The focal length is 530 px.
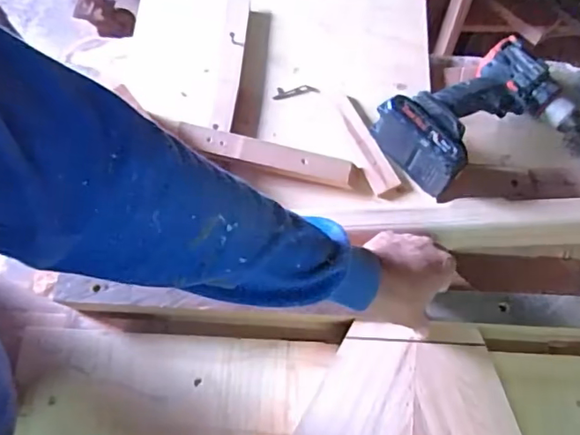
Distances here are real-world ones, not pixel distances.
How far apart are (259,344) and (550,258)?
1.155 feet

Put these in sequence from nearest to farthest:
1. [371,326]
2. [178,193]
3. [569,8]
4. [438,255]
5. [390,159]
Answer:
[178,193]
[438,255]
[371,326]
[390,159]
[569,8]

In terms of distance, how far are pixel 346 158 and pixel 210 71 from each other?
0.22m

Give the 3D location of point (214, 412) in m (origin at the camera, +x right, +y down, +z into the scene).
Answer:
(-0.078, 0.203, 0.560)

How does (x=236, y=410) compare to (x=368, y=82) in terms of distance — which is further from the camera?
(x=368, y=82)

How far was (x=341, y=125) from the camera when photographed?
2.191 feet

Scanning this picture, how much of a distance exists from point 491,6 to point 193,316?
1039 millimetres

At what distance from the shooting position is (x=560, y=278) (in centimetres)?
61.7

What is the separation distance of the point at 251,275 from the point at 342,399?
0.20 metres

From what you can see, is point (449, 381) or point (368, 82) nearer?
point (449, 381)

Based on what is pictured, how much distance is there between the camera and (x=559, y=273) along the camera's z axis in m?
0.62

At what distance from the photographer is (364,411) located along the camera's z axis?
1.722ft

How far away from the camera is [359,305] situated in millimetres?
455

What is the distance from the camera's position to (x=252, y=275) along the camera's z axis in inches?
15.94

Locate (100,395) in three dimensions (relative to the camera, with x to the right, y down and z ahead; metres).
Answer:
(-0.199, 0.187, 0.568)

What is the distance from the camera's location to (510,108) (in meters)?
0.66

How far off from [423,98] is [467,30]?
2.524 feet

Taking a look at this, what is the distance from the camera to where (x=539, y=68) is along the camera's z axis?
0.64m

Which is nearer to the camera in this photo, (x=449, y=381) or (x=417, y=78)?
(x=449, y=381)

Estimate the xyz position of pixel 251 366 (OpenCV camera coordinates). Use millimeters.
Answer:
(-41, 158, 568)

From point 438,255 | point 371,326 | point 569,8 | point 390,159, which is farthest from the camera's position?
point 569,8

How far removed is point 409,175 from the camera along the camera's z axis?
0.64 metres

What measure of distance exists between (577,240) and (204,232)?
440mm
